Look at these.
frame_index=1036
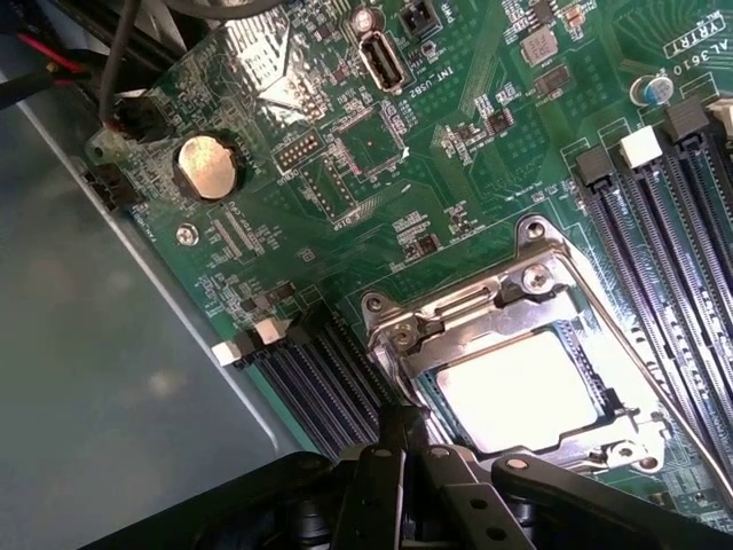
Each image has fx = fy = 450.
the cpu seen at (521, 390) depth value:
14.6 cm.
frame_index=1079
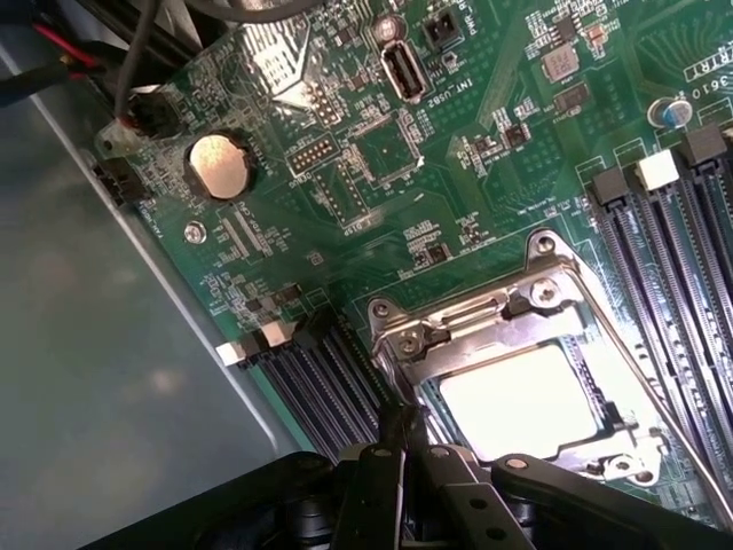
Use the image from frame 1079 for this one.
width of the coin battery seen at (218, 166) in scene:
2.1 cm.
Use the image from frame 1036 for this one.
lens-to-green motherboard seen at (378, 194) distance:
13.9 cm.
